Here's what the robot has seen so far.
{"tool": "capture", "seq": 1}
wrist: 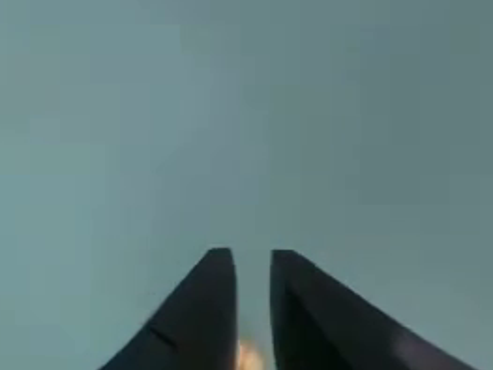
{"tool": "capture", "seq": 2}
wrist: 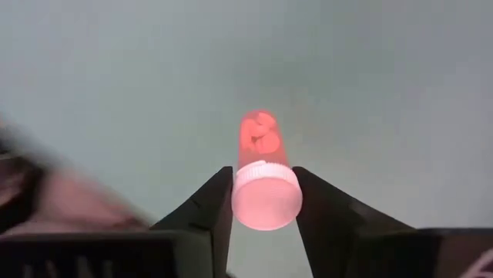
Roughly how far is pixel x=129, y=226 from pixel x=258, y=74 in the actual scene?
About 203 mm
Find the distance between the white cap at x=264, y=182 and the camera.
About 83 mm
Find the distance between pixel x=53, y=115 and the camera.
About 221 mm
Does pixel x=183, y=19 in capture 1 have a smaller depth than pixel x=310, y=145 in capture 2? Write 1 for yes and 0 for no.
0
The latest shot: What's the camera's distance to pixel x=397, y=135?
About 150 mm
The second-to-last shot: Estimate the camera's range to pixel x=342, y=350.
About 71 mm
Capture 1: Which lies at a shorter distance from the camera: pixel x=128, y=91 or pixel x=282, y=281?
Pixel x=282, y=281
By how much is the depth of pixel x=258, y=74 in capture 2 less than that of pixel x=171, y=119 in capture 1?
51 mm
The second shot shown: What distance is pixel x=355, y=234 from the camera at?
About 60 mm
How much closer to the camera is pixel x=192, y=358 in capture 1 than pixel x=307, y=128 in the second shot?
96 mm
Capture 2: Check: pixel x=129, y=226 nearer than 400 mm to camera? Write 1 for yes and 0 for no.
1
